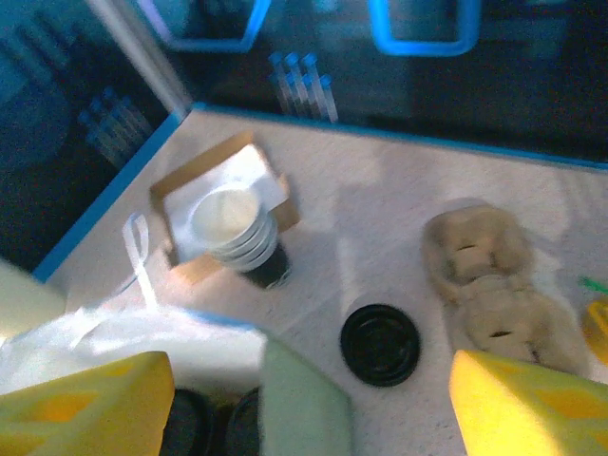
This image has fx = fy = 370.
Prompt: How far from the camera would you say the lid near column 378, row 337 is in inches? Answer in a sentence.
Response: From the look of it, the lid near column 378, row 337 is 17.2 in from the camera.

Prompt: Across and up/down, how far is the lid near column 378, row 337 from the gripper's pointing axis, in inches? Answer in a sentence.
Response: Move the gripper 3.3 in to the right and 9.1 in down.

